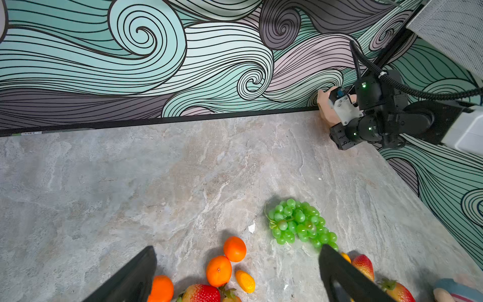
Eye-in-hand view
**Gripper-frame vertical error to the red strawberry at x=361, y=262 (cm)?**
down 25.1 cm

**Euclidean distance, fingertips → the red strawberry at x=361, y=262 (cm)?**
38.9 cm

